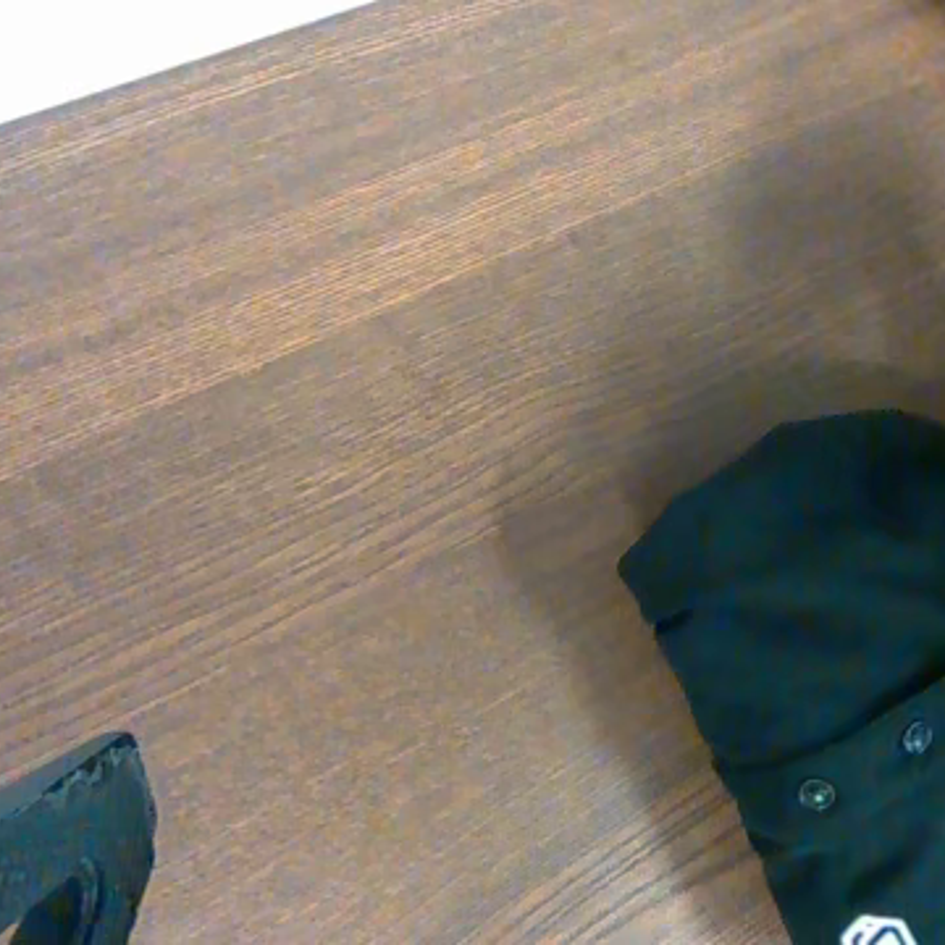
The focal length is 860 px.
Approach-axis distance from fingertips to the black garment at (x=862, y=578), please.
Estimated 6.5 inches.

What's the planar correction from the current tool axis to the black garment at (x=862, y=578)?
It's 3.8 inches right and 3.2 inches down.

